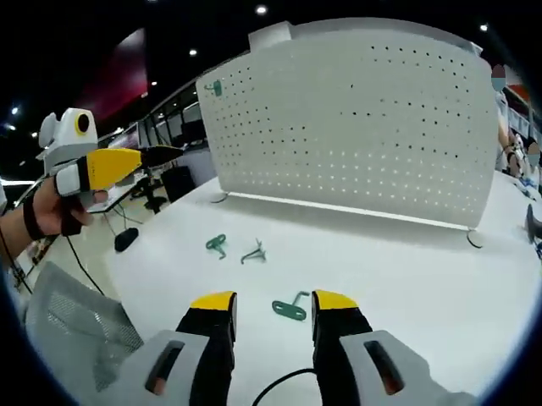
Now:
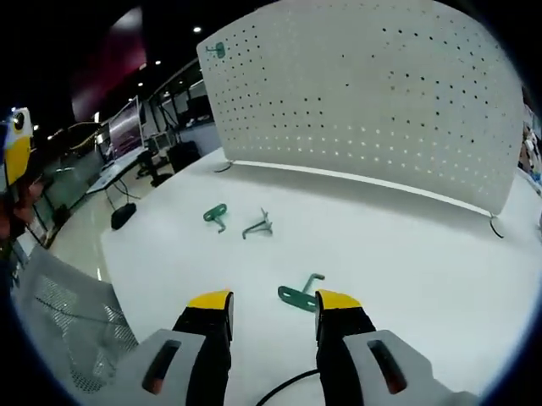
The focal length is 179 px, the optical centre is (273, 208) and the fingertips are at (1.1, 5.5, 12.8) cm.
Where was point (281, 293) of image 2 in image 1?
[274, 306]
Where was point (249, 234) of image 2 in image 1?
[246, 260]
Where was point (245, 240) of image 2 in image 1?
[243, 265]
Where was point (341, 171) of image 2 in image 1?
[329, 202]
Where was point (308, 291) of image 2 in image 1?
[297, 303]
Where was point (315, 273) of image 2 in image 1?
[302, 291]
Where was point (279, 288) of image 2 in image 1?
[273, 302]
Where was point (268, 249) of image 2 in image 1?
[263, 272]
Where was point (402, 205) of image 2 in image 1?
[385, 230]
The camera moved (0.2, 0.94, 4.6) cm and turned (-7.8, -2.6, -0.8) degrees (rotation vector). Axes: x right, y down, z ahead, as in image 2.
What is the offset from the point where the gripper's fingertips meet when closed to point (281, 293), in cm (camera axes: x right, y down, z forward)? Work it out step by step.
In image 1: (274, 306)
Lens distortion: too large to triangulate
Estimated depth ≈ 15.8 cm
Right of the camera ≈ 0.7 cm
Down from the camera ≈ 8.1 cm
Offset = (right, down, depth) − fingertips = (0.7, 8.1, 15.8) − (1.1, 5.5, 12.8) = (-0.4, 2.6, 3.0) cm
Between the fingers? no
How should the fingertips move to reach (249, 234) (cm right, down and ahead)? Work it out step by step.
In image 1: (246, 260)
Lens distortion: small
Without the rotation = (246, 260) rotated by (7.8, 2.6, 0.8) degrees = (254, 234)
Parallax in x = 254 − 249 = 5 px, too small to triangulate
Estimated depth ≈ 25.2 cm
Right of the camera = (x − centre x) × depth / focal length = (249 − 273) × 25.2 / 179 = -3.4 cm
Down from the camera = (y − centre y) × depth / focal length = (234 − 208) × 25.2 / 179 = 3.7 cm
Offset = (right, down, depth) − fingertips = (-3.4, 3.7, 25.2) − (1.1, 5.5, 12.8) = (-4.5, -1.8, 12.4) cm
Between the fingers? no
